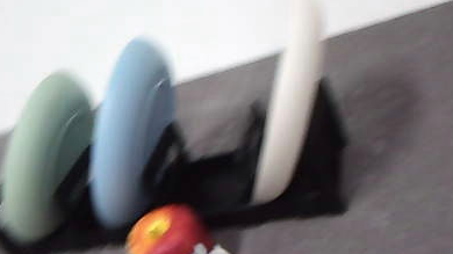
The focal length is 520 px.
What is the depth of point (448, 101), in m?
0.52
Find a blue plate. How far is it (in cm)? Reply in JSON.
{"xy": [136, 111], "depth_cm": 45.2}
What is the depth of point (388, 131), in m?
0.52
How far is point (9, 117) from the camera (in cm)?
100.1
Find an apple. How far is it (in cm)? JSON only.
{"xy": [165, 237], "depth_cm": 43.1}
